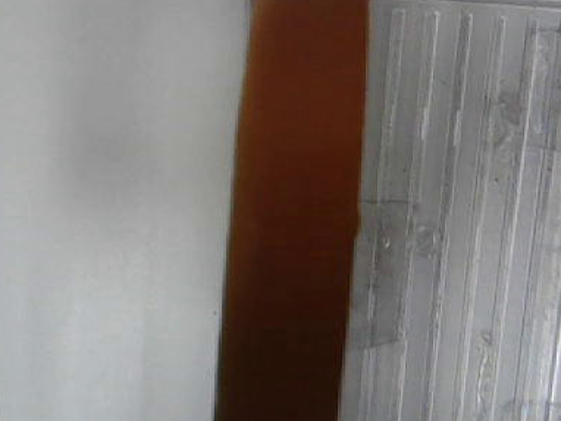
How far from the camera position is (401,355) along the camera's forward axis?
0.839 ft

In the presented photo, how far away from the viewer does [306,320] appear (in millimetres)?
108

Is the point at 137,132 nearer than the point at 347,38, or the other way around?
the point at 347,38

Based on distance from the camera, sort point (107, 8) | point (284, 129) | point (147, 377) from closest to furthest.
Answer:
point (284, 129) < point (107, 8) < point (147, 377)

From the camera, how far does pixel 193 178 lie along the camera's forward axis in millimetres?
238

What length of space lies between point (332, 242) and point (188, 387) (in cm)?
16.2

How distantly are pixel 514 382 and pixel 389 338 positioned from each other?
0.049m

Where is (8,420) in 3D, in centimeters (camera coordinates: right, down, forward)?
(-9.1, 7.0, 24.7)

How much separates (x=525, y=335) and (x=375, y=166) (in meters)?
0.082

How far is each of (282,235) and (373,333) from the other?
15.8cm

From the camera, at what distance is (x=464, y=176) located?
24.7 centimetres

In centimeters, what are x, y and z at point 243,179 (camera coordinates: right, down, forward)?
(-0.5, -0.5, 10.6)

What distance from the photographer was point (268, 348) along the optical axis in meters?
0.109

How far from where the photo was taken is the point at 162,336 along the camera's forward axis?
0.247 metres

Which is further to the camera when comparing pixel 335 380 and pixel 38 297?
pixel 38 297

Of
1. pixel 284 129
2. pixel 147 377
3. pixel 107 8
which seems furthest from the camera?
pixel 147 377

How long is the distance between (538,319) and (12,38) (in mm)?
200

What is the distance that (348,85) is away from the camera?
107 mm

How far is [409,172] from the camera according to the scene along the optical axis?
0.805 ft

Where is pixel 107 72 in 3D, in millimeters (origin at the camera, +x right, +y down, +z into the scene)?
(-55, -44, 230)

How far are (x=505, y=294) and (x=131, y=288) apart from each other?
13.0 centimetres

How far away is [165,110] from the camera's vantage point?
0.768 feet

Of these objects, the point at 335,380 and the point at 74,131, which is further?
the point at 74,131
